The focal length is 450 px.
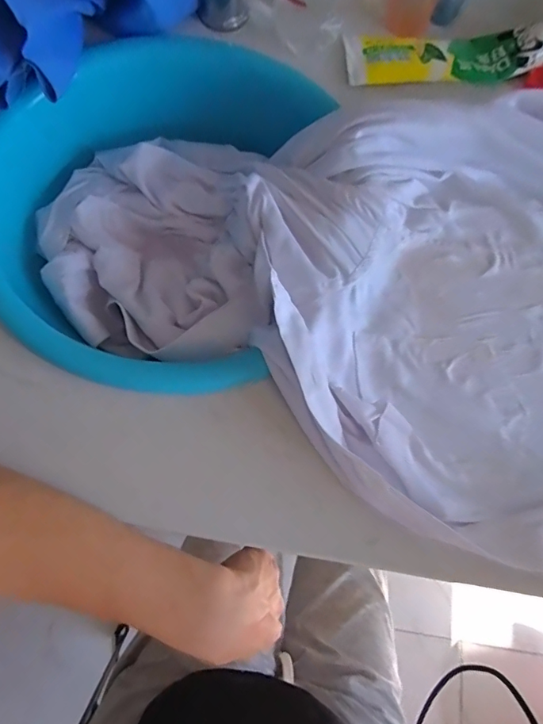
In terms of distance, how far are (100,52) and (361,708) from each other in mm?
723

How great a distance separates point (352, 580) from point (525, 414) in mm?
403

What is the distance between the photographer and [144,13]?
39.1 cm

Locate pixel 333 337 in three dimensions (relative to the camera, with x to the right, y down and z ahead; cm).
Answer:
(4.4, -1.7, 33.6)

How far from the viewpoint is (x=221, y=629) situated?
0.903ft

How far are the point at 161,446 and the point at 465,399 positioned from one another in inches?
8.99

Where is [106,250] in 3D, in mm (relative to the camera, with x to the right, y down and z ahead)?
(-143, -96, 381)

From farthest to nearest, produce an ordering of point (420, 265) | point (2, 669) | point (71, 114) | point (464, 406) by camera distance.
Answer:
point (2, 669) > point (71, 114) > point (420, 265) > point (464, 406)

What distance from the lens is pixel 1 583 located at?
24.0 cm

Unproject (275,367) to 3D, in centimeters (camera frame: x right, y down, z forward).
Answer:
(0.2, 0.5, 32.7)

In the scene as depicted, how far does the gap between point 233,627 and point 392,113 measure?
0.410 m

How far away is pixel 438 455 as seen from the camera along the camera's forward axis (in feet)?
1.071

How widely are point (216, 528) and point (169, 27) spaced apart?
445 mm

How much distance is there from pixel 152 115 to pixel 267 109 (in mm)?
114

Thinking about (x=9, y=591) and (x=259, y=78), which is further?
(x=259, y=78)

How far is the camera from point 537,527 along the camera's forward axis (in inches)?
12.33

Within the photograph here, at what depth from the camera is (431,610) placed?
1065 mm

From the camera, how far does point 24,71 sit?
14.25 inches

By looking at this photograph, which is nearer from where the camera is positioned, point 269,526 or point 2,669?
point 269,526

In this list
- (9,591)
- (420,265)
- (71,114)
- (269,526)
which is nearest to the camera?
(9,591)

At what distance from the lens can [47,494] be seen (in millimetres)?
262

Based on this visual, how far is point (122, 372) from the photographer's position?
1.059ft

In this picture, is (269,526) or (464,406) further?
(464,406)
